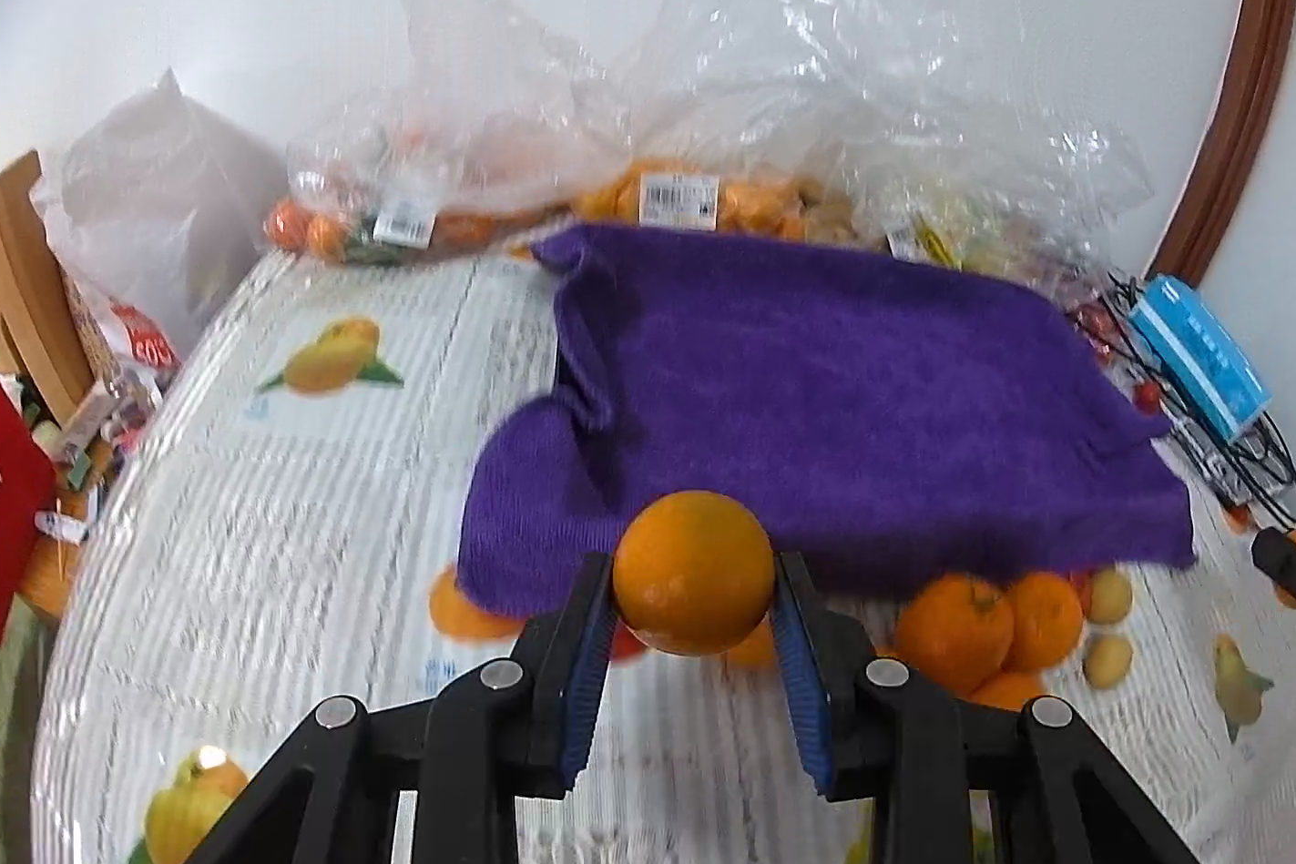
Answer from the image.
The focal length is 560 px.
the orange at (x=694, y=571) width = 3.2 centimeters.
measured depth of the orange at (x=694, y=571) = 10.0 centimeters.
